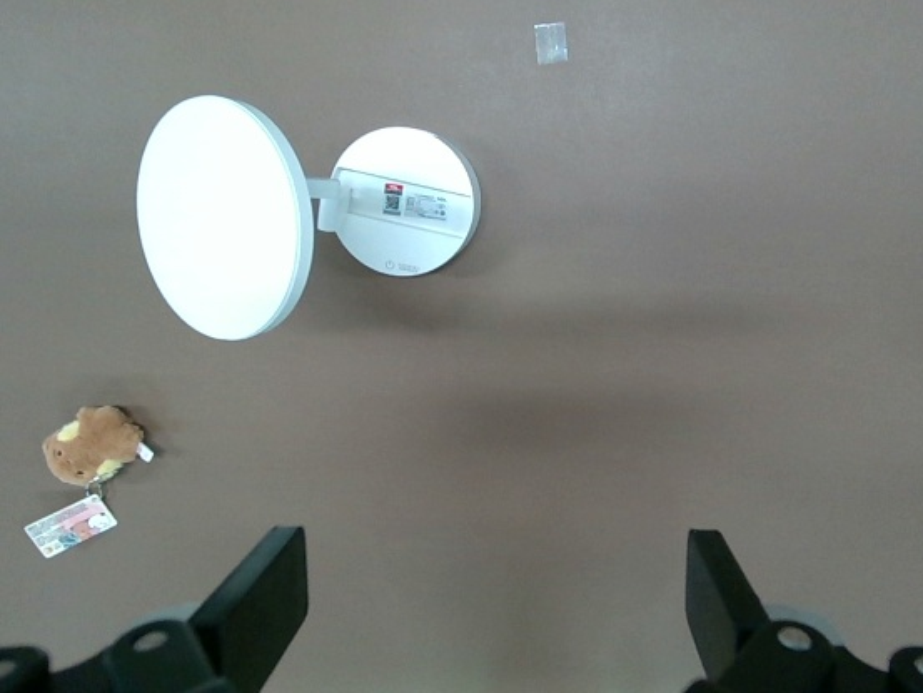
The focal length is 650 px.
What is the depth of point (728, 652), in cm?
11.5
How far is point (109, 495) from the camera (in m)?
0.619
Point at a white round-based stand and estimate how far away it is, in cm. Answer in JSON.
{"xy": [224, 191], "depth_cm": 30.8}
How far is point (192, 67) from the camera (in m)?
0.536
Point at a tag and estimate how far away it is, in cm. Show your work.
Position in the image: (87, 518)
Endpoints: (35, 543), (107, 508)
Size in pixels = √((107 - 35)² + (543 - 508)²) = 80 px
Real size ≈ 7.8 cm
Distance from the camera = focal length · real size / size in pixels = 650 · 7.8 / 80 = 63.4 cm
